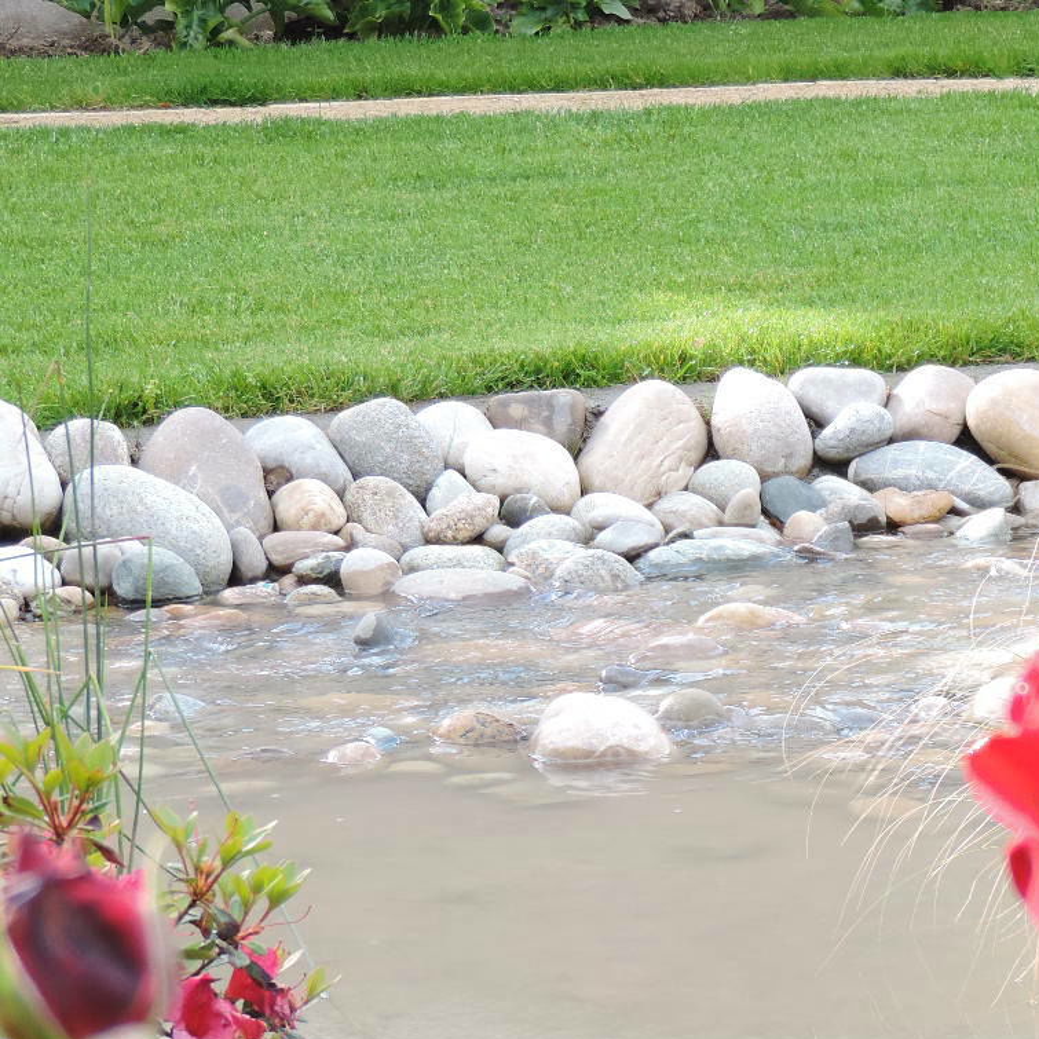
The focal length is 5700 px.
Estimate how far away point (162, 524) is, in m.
6.023
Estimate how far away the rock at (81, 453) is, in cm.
633.8
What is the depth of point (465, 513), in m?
6.198
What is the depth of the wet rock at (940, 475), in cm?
748.0
